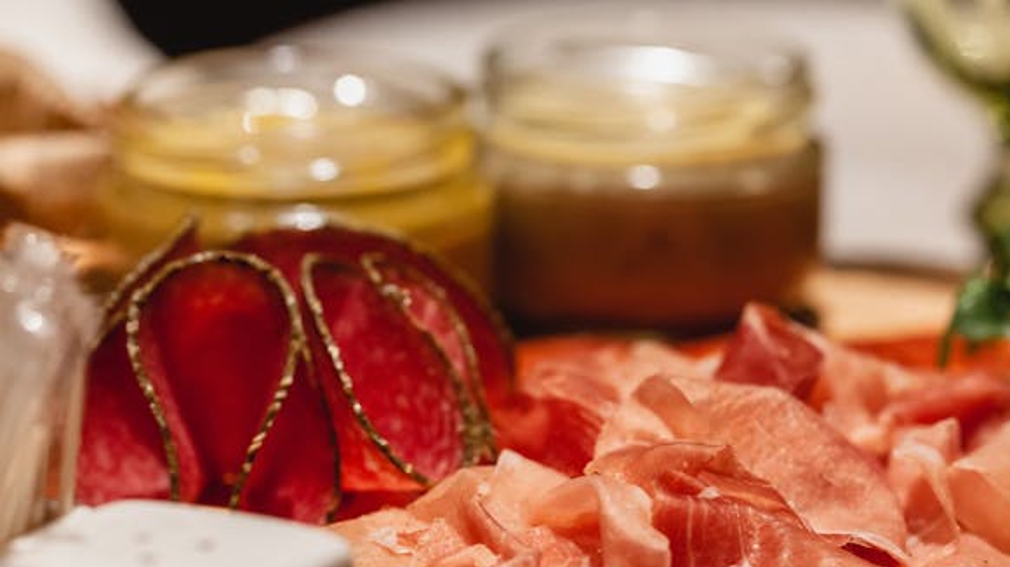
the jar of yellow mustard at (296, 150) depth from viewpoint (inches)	19.7
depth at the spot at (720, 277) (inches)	21.1
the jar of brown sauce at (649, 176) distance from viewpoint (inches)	20.7
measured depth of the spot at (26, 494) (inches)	14.9
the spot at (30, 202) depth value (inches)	21.2
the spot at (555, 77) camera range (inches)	21.5
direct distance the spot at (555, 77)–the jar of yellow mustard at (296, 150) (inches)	2.7
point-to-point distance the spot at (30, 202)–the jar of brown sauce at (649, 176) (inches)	5.1
